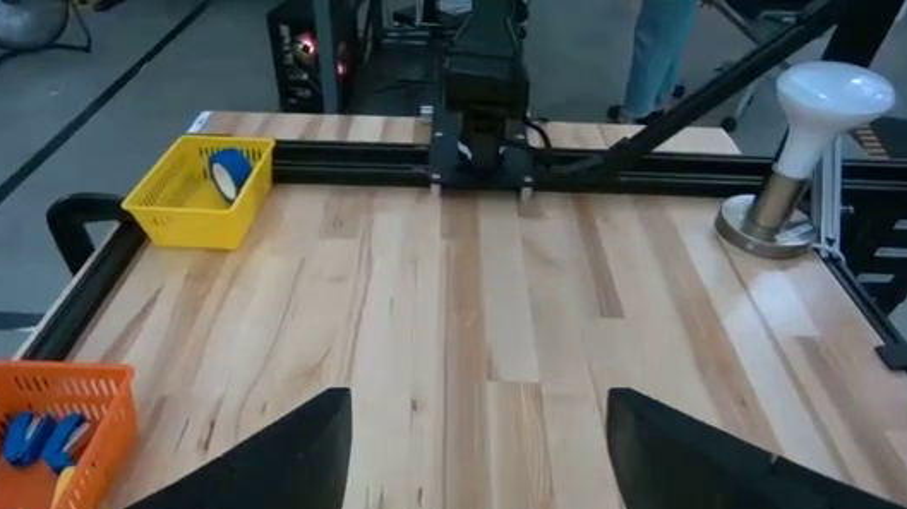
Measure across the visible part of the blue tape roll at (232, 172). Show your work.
Actual size ≈ 4.8 cm
Opposite edges: (221, 149), (241, 189)
Size in the image = √((241 - 221)² + (189 - 149)²) = 45 px
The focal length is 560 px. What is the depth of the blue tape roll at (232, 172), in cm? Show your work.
Depth = focal length × actual size / size in the image = 560 × 4.8 / 45 = 59.7 cm
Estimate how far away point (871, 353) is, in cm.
48.8
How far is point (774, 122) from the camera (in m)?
2.50
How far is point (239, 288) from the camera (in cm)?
53.7
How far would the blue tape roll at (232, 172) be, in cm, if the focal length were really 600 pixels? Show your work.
Depth = focal length × actual size / size in the image = 600 × 4.8 / 45 = 64.0 cm
